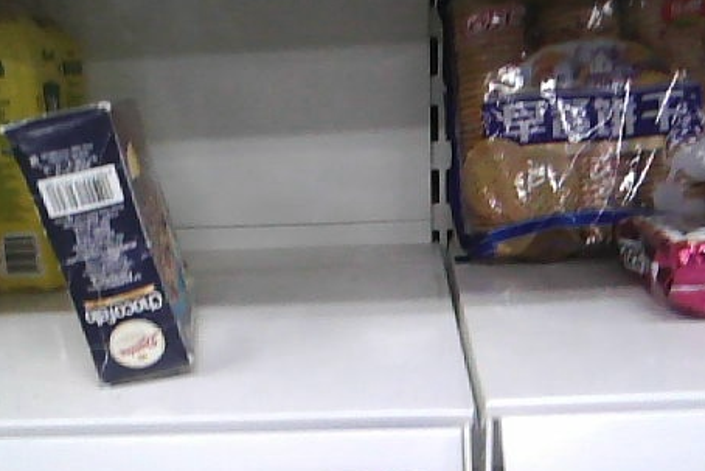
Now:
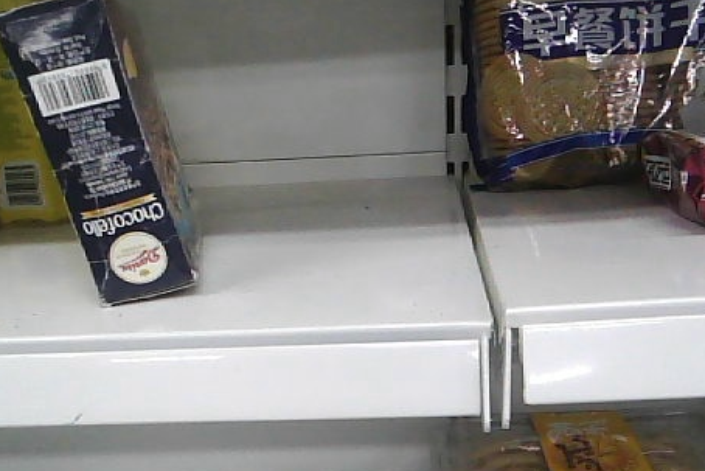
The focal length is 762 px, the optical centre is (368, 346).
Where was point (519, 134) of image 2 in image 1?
[500, 212]
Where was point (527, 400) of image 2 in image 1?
out of view
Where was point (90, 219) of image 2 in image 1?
[92, 310]
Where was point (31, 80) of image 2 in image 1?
[40, 184]
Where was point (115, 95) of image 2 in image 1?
[120, 198]
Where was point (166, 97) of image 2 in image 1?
[163, 171]
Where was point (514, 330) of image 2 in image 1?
[495, 421]
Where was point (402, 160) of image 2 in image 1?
[389, 228]
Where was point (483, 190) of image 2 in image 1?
[467, 262]
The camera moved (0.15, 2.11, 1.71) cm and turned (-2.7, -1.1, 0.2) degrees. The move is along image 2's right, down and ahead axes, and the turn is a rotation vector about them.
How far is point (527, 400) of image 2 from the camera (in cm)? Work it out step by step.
Match in image 1: out of view, so can't triangulate
Depth by eye ≈ 27.2 cm
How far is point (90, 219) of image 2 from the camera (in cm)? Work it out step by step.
Match in image 1: (92, 310)
Lens distortion: small
Corrected for the turn = (92, 310) rotated by (2.7, 1.1, -0.2) degrees = (107, 275)
Shift in y = 275 - 219 = 56 px
Pixels from centre = 275 - 346 = -71 px
Depth = (focal length · move down - pixels from centre · move ahead) / shift = (762 · 2.11 - (-71) · 1.71) / 56 = (1607.82 - (-121.41)) / 56 = 1729.23 / 56 = 30.9 cm
